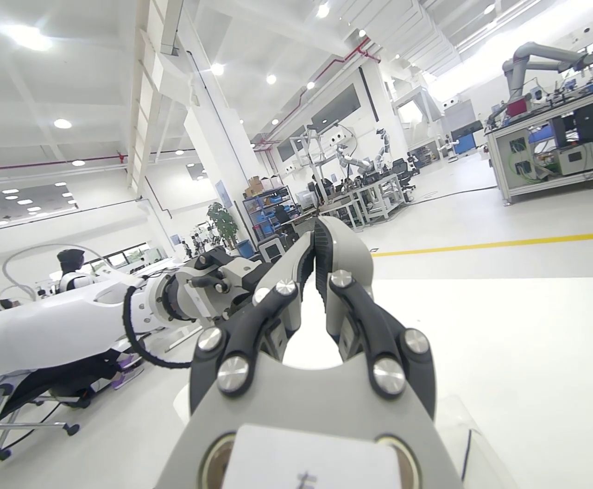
distance from the spot at pixel 332,40 to the spot at pixel 396,126?
1. 2.92 meters
2. 1.71 meters
-> 1
Which object, the spot at pixel 332,40 or the spot at pixel 241,24, has more distance to the camera?
1. the spot at pixel 241,24
2. the spot at pixel 332,40
-> 2
Is the spot at pixel 249,189 farther from the camera than the spot at pixel 448,192, or is it the other way around?
1. the spot at pixel 249,189
2. the spot at pixel 448,192
-> 1
Compute the depth of the spot at pixel 396,126 in camera coordinates.
1. 9.45 meters
2. 6.47 meters
-> 2
Estimate, in the real 3D scene, the distance from the spot at pixel 241,24 to the spot at pixel 84,65.
1. 1.61 meters
2. 3.29 meters
3. 0.78 meters
4. 6.73 meters
-> 2
Estimate the distance from the camera to the spot at pixel 84,65.
1. 8.04 meters
2. 4.13 meters
-> 2
What distance separates the spot at pixel 135,36 from the camera?
1. 3.93 meters
2. 1.88 meters
-> 1
